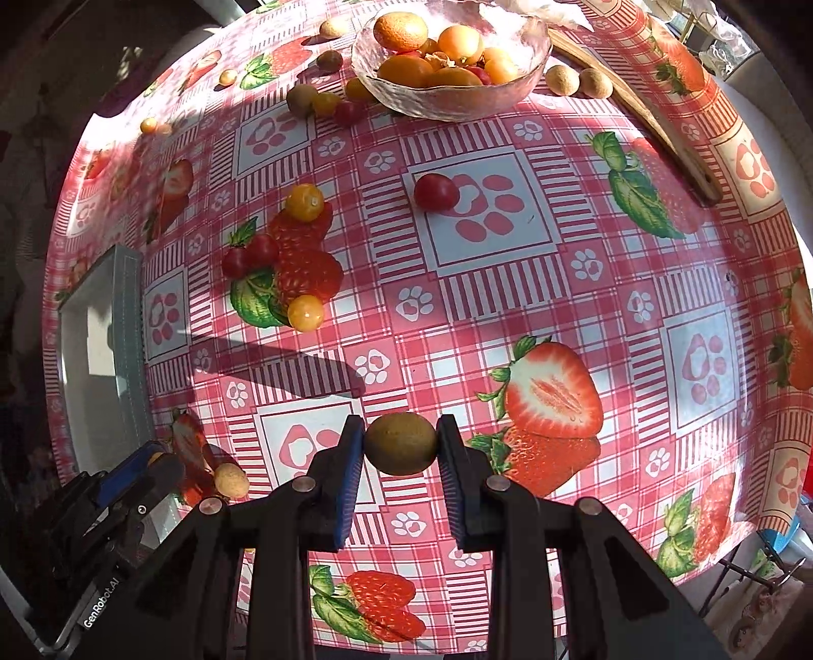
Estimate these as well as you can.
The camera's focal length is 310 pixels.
To reach where the round brown-green kiwi-like fruit located at x=399, y=443 sits, must the yellow tomato located at x=306, y=310 move closer to the camera or farther from the camera? closer
Which direction, right or left, would a robot push the red tomato located at x=436, y=191 to get it to the yellow tomato located at x=306, y=310? left
Horizontal direction for moving the orange tomato located at x=306, y=200 to the red tomato located at x=436, y=191? (left/right) right
From this view, does the yellow tomato located at x=306, y=310 appear narrower than 10 millimeters? no
The round brown-green kiwi-like fruit located at x=399, y=443 is fixed in place. Closer to the camera or farther from it: which way does the orange tomato located at x=306, y=200 have to go to reach it? closer
With the yellow tomato located at x=306, y=310 as the reference, is the red tomato located at x=436, y=191 down or up on screen? up
